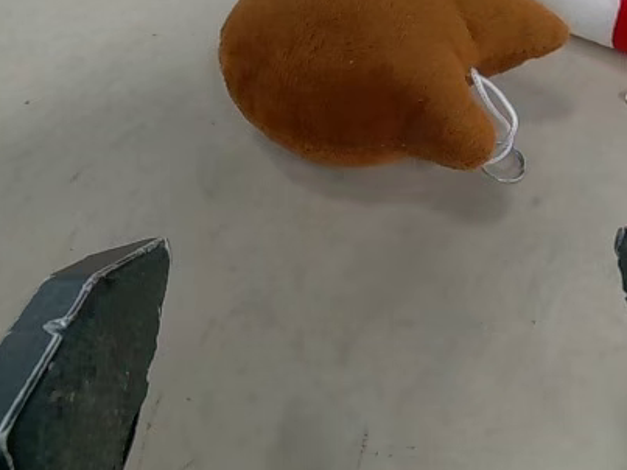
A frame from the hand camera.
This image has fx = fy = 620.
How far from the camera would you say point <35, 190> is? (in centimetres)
18.2 centimetres.

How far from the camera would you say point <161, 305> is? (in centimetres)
9.9 centimetres.

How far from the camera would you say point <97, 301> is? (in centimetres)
7.7 centimetres.

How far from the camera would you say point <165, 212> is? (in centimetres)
17.8 centimetres.

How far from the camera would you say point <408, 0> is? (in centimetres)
17.3 centimetres.

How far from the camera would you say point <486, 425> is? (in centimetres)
14.8 centimetres.

